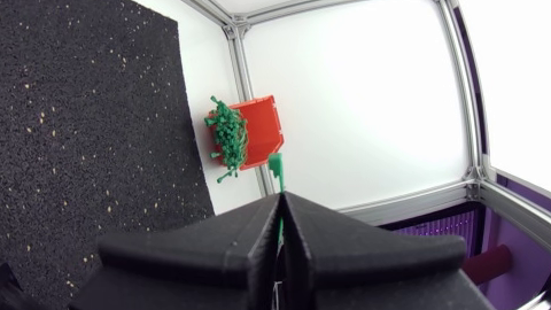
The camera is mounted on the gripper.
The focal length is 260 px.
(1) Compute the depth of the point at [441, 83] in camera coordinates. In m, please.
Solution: Its depth is about 0.725 metres.
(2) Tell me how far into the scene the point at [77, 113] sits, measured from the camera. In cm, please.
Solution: Somewhere near 22.8 centimetres.
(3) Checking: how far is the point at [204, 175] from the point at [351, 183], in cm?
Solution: Roughly 52.2 centimetres.
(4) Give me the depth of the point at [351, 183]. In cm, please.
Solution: Looks like 85.0 centimetres.
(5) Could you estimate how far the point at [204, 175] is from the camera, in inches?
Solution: The depth is 20.5 inches.
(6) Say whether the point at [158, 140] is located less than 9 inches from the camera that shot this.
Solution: no
